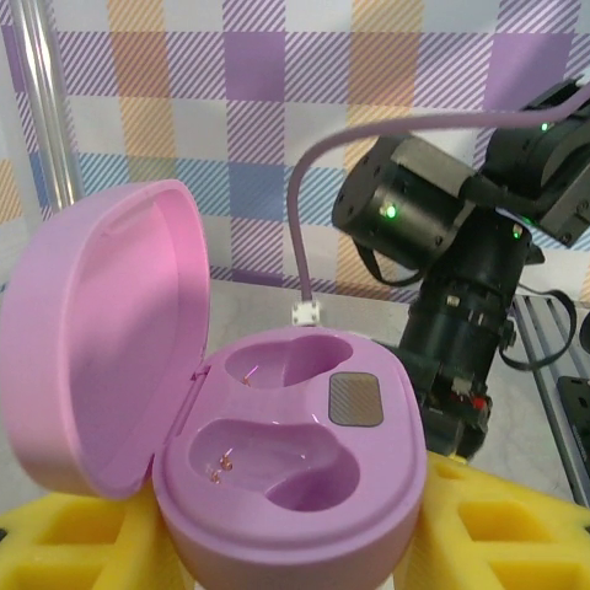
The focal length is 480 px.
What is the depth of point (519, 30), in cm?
57.3
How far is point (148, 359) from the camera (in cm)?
9.9
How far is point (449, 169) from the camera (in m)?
0.267
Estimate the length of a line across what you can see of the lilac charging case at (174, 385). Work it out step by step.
Physical size ≈ 6.9 cm
Opposite edges: (20, 261), (395, 565)
Apparent size = √((395 − 20)² + (565 − 261)²) = 483 px
